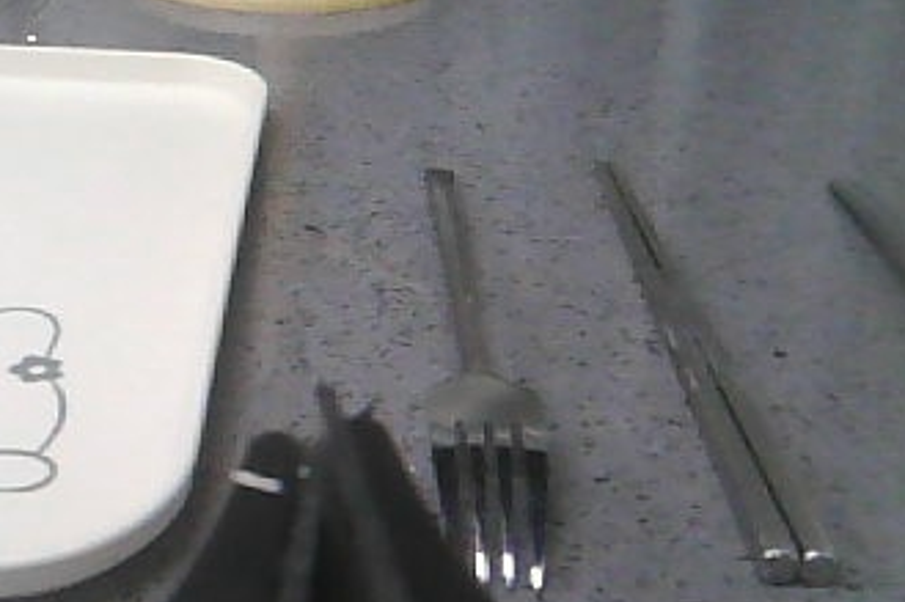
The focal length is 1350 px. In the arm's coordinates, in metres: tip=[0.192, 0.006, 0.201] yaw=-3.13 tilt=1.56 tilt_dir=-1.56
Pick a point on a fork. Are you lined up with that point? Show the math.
Fork: at (480, 386)
Spot straight below the gripper: below the image
Error right in the image: about 0.037 m
Error up in the image: about 0.160 m
Image right, in the arm's axes = (cos(yaw), sin(yaw)) = (cos(-3.13), sin(-3.13)) = (-1.000, -0.012)
Image up, in the arm's axes = (-sin(yaw), cos(yaw)) = (0.012, -1.000)
Move = error right * image right + error up * image up = 0.037 * (-1.000, -0.012) + 0.160 * (0.012, -1.000) = (-0.035, -0.160) m
Goal = tip + move = (0.192, 0.006) + (-0.035, -0.160) = (0.157, -0.154) m
Distance to move = sqrt((-0.035)^2 + (-0.160)^2) = 0.164 m
Lined up (within 0.02 m)? 0.164 >= 0.02, so no
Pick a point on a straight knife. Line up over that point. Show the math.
Straight knife: at (713, 372)
Spot straight below the gripper: below the image
Error right in the image: about 0.092 m
Error up in the image: about 0.176 m
Image right, in the arm's axes = (cos(yaw), sin(yaw)) = (cos(-3.13), sin(-3.13)) = (-1.000, -0.012)
Image up, in the arm's axes = (-sin(yaw), cos(yaw)) = (0.012, -1.000)
Move = error right * image right + error up * image up = 0.092 * (-1.000, -0.012) + 0.176 * (0.012, -1.000) = (-0.090, -0.177) m
Goal = tip + move = (0.192, 0.006) + (-0.090, -0.177) = (0.102, -0.171) m
Distance to move = sqrt((-0.090)^2 + (-0.177)^2) = 0.199 m
Lined up already (within 0.02 m)? 0.199 >= 0.02, so no
